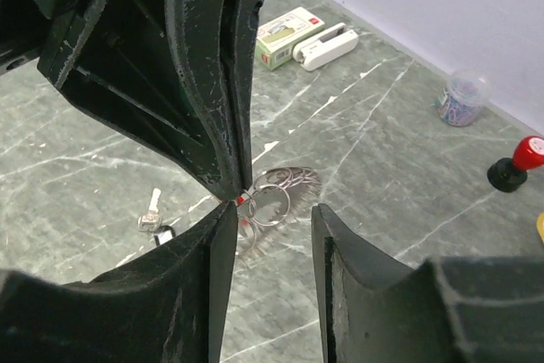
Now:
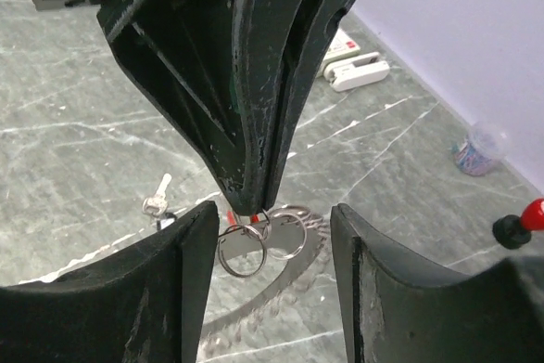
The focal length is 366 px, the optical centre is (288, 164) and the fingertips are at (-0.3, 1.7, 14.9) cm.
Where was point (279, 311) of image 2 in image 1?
[288, 298]
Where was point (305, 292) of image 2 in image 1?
[309, 276]
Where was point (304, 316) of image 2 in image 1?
[313, 298]
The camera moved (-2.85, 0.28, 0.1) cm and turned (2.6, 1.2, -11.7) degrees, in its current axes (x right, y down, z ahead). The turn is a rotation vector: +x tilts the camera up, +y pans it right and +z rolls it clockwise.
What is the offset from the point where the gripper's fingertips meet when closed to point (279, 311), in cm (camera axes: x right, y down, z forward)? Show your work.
Same point in image 1: (288, 298)
Lens distortion: small
Corrected for the turn = (288, 298) rotated by (-2.6, -1.2, 11.7) degrees = (251, 314)
Shift in x = 251 − 279 = -28 px
Pixels from centre = 251 − 288 = -37 px
Depth = (focal length × move right − pixels from centre × move ahead) / shift = (366 × (-2.85) − (-37) × 0.1) / (-28) = (-1043.1 − (-3.7)) / (-28) = -1039.4 / (-28) = 37.1 cm
Right of the camera = (x − centre x) × depth / focal length = (279 − 288) × 37.1 / 366 = -0.9 cm
Down from the camera = (y − centre y) × depth / focal length = (311 − 164) × 37.1 / 366 = 14.9 cm
From the fingertips = (right, down, depth) − fingertips = (-0.9, 14.9, 37.1) − (-0.3, 1.7, 14.9) = (-0.6, 13.2, 22.2) cm
Between the fingers? no
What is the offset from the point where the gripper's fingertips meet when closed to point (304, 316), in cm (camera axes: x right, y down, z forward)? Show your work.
Same point in image 1: (313, 298)
Lens distortion: small
Corrected for the turn = (313, 298) rotated by (-2.6, -1.2, 11.7) degrees = (276, 319)
Shift in x = 276 − 304 = -28 px
Pixels from centre = 276 − 288 = -12 px
Depth = (focal length × move right − pixels from centre × move ahead) / shift = (366 × (-2.85) − (-12) × 0.1) / (-28) = (-1043.1 − (-1.2)) / (-28) = -1041.9 / (-28) = 37.2 cm
Right of the camera = (x − centre x) × depth / focal length = (304 − 288) × 37.2 / 366 = 1.6 cm
Down from the camera = (y − centre y) × depth / focal length = (316 − 164) × 37.2 / 366 = 15.4 cm
From the fingertips = (right, down, depth) − fingertips = (1.6, 15.4, 37.2) − (-0.3, 1.7, 14.9) = (1.9, 13.7, 22.3) cm
Between the fingers? no
